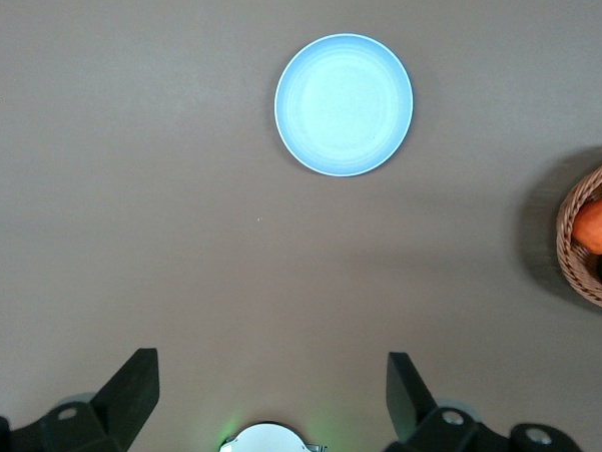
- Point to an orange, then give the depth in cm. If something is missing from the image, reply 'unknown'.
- x=595, y=226, 53.4 centimeters
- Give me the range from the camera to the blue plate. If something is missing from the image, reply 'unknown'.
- 57.6 centimeters
